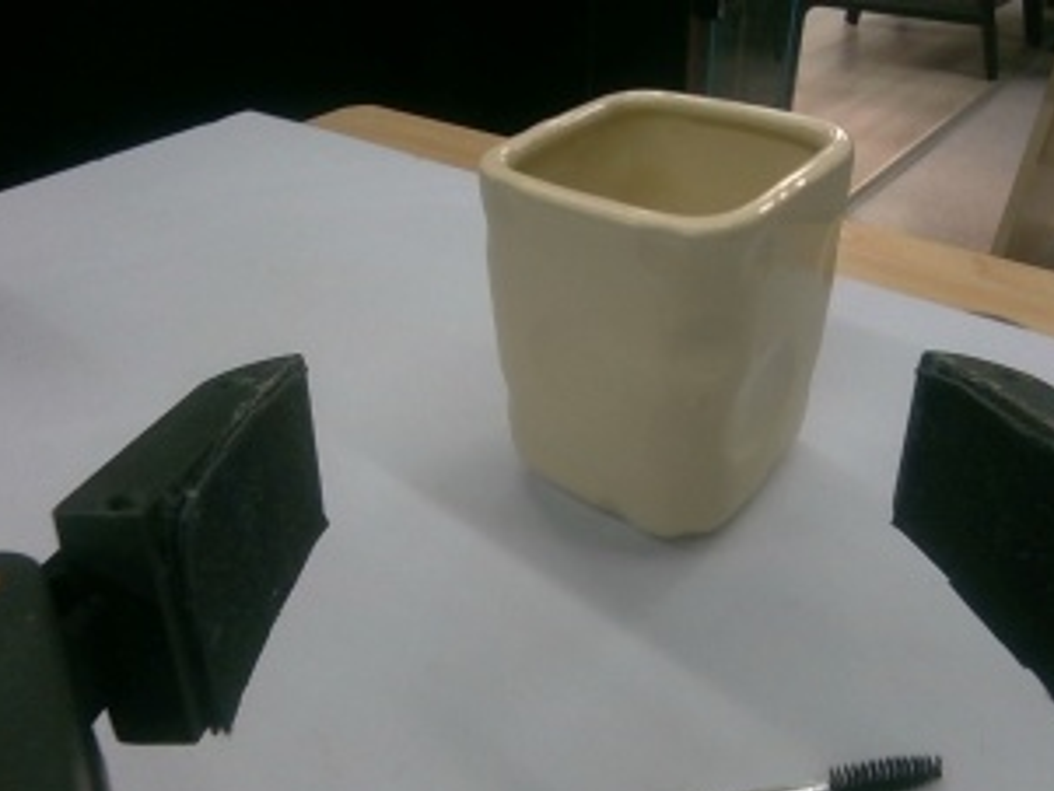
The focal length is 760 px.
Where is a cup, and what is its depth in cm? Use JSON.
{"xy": [614, 250], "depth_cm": 17.6}
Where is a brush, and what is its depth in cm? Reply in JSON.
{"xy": [884, 778], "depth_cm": 17.2}
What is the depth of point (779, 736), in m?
0.184
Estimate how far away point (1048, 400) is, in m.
0.086
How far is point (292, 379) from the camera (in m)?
0.095
